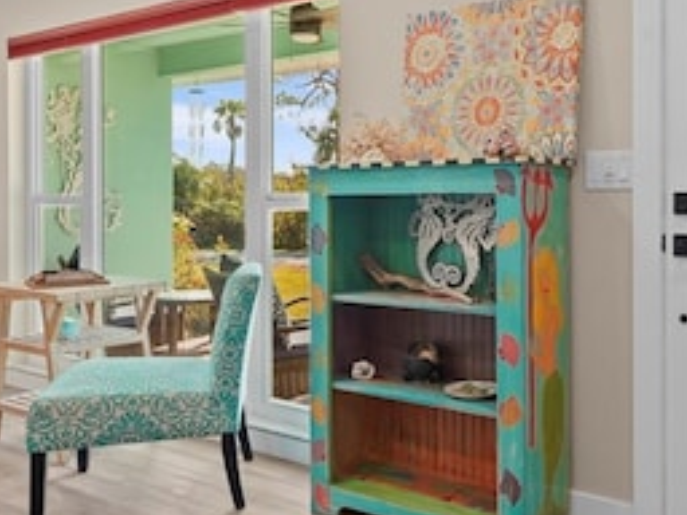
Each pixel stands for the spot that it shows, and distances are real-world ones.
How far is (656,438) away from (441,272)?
904 millimetres

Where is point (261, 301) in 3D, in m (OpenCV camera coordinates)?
(-0.34, 0.19, 3.74)

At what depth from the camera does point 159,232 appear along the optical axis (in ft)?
15.8

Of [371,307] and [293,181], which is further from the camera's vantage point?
[293,181]

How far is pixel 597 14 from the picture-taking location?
2.35 m

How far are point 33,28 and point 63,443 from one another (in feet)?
9.20

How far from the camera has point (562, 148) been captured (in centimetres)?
239

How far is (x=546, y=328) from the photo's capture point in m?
2.37

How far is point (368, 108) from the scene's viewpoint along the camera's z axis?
3.07 m

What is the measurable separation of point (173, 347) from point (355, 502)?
2.36 meters

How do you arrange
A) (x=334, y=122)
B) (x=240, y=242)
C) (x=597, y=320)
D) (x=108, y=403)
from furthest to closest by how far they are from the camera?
(x=240, y=242), (x=334, y=122), (x=108, y=403), (x=597, y=320)

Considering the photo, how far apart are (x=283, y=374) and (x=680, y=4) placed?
2.37 m

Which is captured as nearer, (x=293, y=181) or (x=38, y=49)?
(x=293, y=181)

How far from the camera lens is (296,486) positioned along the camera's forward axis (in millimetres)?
3199

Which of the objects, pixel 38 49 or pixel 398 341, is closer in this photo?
pixel 398 341

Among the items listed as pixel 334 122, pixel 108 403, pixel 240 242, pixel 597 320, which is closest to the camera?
pixel 597 320

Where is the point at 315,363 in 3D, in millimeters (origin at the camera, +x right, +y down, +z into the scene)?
(-76, 359, 2834)

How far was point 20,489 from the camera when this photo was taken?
3341mm

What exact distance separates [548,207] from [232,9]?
193 centimetres

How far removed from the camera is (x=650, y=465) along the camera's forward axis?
2.31 meters

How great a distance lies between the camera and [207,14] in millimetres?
3721

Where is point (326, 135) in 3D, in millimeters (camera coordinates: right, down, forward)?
(-57, -533, 3477)

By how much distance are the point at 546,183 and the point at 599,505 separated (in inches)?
40.6
